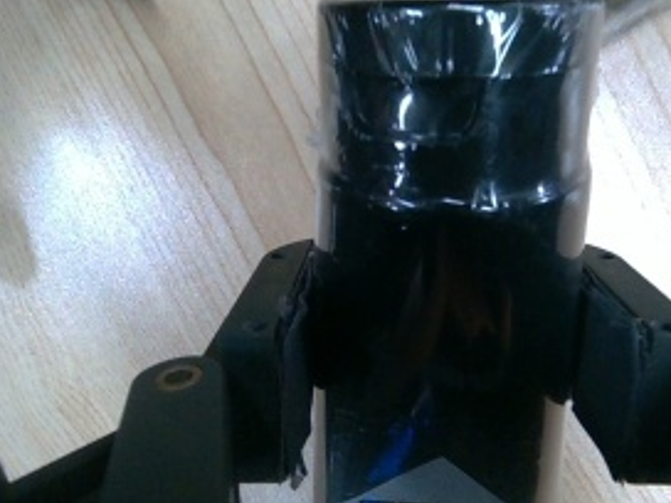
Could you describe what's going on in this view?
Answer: A dark gripper has its two jaws on either side of a shiny black cylindrical object that looks like a bottle or canister, with a glossy plastic-like wrap near its top. Behind it is a light wood-grain surface with a bright patch of reflected light on the left.
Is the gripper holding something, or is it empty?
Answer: Holding something
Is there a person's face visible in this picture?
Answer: No
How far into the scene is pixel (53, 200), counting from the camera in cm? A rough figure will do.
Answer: 14 centimeters
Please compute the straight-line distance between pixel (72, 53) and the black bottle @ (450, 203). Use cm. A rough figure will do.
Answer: 11 centimeters
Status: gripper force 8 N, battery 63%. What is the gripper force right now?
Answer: 8 N
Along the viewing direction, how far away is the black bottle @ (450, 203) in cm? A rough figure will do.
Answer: 7 centimeters
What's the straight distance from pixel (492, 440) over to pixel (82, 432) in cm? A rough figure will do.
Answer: 11 centimeters
